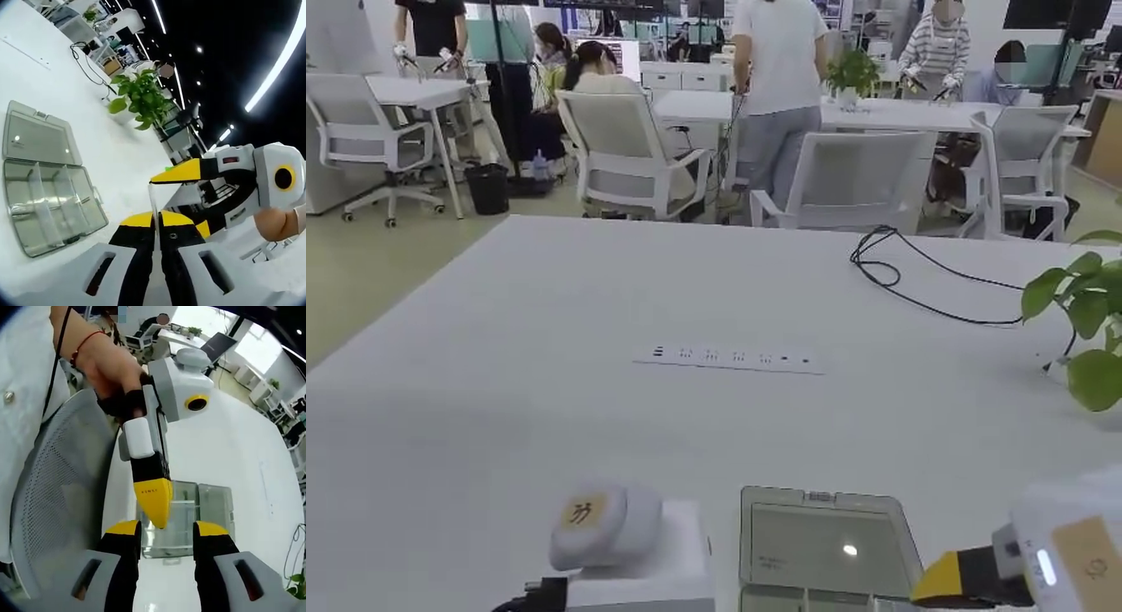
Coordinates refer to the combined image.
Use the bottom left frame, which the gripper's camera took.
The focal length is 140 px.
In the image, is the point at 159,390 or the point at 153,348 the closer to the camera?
the point at 159,390

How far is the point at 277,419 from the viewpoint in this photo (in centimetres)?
218.8

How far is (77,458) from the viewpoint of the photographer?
23.1 cm

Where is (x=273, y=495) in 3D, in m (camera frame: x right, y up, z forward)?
(0.522, -0.159, 0.400)

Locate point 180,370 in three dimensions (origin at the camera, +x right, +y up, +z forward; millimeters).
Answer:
(25, 89, 113)

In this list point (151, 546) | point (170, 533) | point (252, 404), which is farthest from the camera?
point (252, 404)

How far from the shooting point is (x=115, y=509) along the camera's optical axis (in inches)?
10.46

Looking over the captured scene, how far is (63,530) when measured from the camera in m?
0.168

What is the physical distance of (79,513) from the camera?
222 millimetres

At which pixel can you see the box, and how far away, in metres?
[183,529], 0.275 metres

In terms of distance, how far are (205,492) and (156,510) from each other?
0.760ft

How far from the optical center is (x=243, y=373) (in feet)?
9.746

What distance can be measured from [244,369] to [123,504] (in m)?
4.953

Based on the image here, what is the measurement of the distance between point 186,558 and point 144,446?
0.287 metres

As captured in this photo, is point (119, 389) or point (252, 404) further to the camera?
point (252, 404)

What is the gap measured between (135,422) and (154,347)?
124.10 inches

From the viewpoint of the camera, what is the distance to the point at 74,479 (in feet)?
0.732

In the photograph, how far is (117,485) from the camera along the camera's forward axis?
292mm
